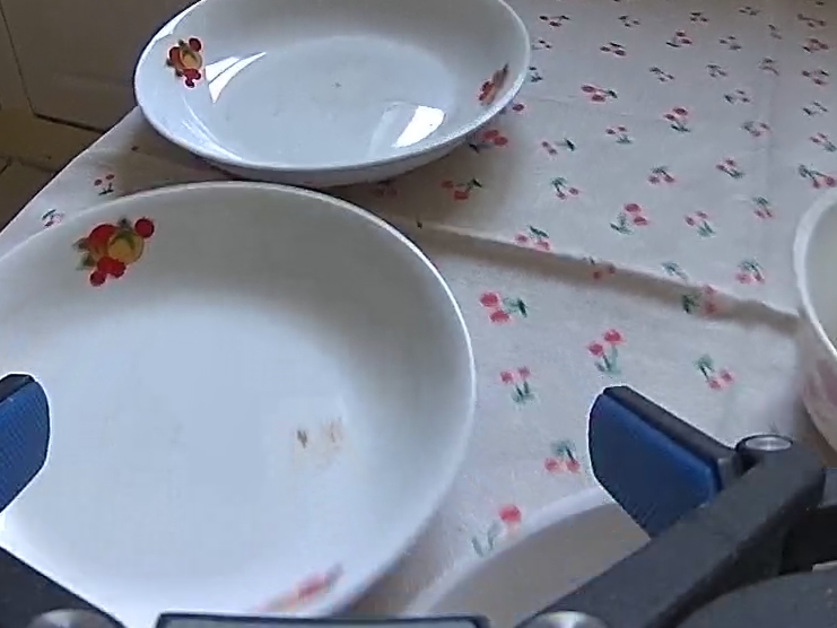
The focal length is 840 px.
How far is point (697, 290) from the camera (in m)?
0.284
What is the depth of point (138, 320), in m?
0.304
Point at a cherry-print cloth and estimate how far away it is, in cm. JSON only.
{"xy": [610, 232], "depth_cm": 32.0}
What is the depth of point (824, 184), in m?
0.325
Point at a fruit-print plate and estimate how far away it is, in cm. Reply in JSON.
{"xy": [322, 75], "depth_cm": 42.1}
